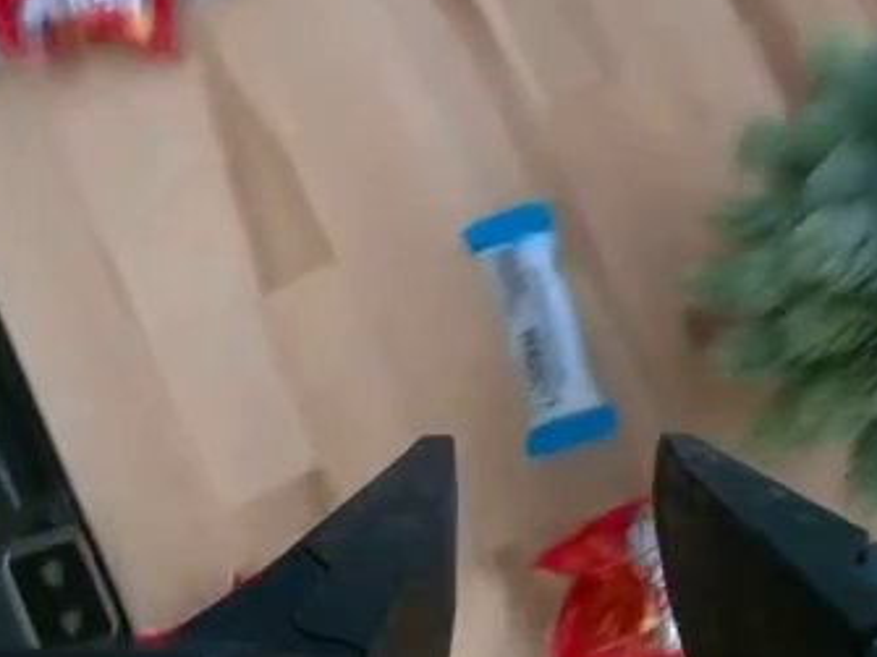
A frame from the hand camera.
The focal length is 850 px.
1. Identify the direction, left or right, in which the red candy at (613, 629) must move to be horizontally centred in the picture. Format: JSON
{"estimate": "left"}
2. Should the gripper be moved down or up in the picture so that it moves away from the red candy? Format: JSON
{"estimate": "up"}
